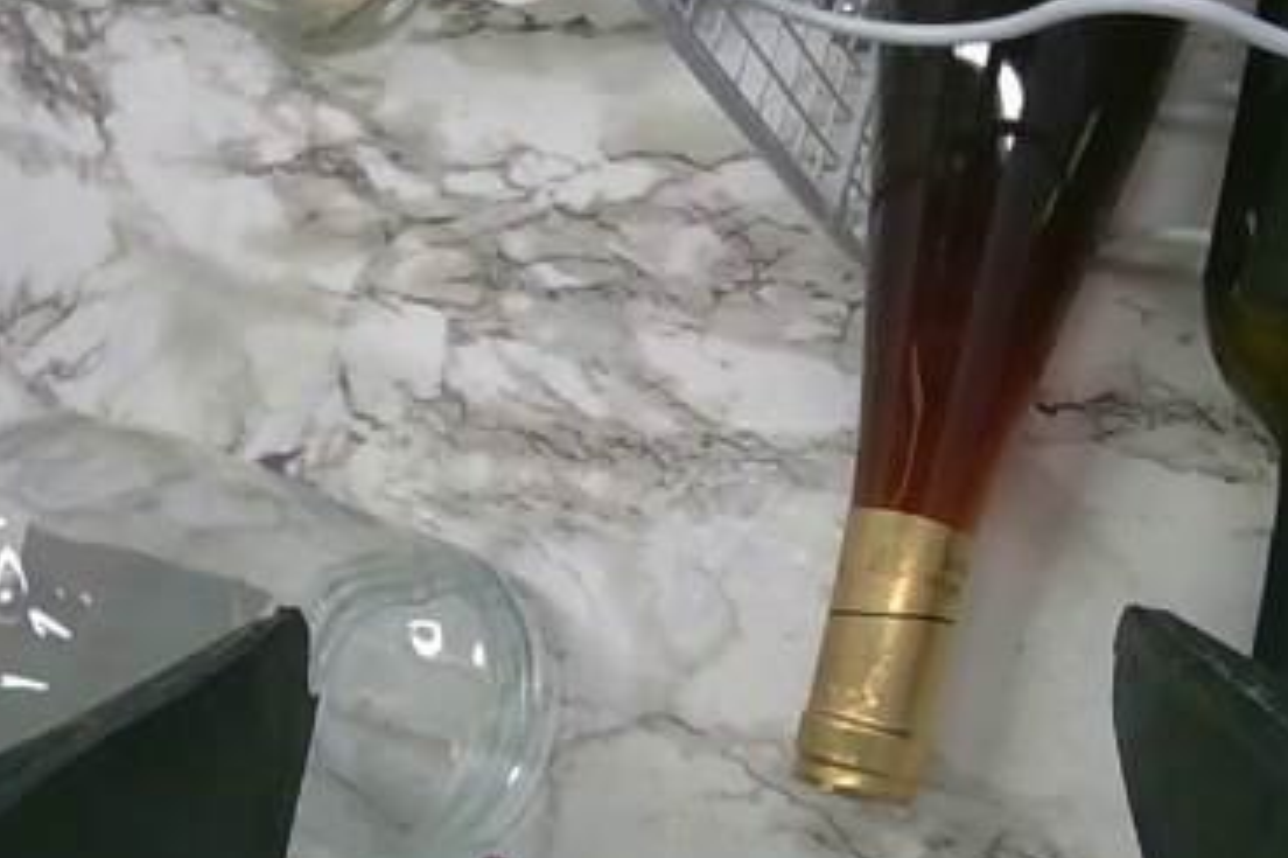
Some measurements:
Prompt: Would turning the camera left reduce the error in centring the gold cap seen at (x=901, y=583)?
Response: No.

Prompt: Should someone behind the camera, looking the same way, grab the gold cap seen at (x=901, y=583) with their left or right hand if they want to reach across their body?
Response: Left.

